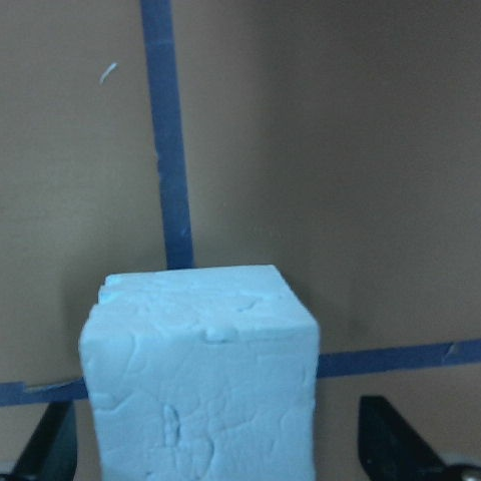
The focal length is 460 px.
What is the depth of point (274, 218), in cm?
16.6
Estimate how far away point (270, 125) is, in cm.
15.9
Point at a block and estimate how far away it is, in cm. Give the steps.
Pixel: (198, 358)
Edges: (83, 373), (315, 373)
Size in the image = 315 - 83 = 232 px
Actual size ~ 5.7 cm
Distance from the camera = focal length * actual size / size in the image = 460 * 5.7 / 232 = 11.3 cm
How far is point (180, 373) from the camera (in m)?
0.12
